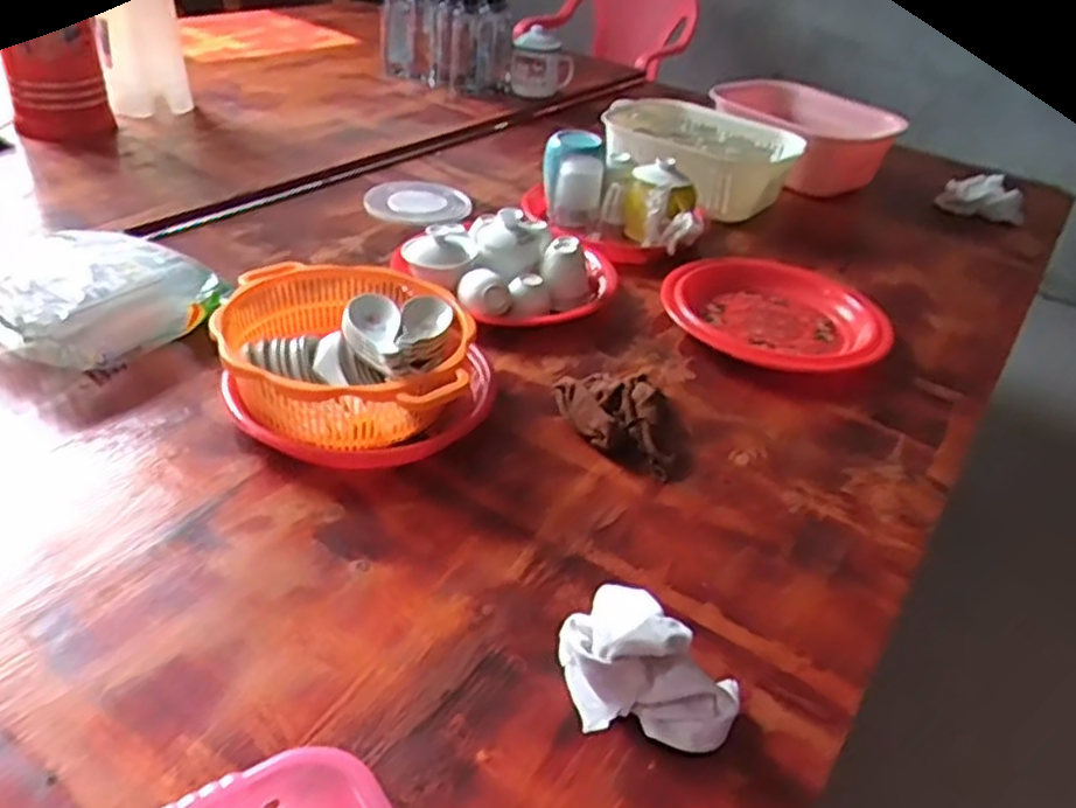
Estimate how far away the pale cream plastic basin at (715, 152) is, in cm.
127.2
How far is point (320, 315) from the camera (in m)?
0.715
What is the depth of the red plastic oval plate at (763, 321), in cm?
94.9
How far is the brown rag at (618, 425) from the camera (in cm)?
76.7
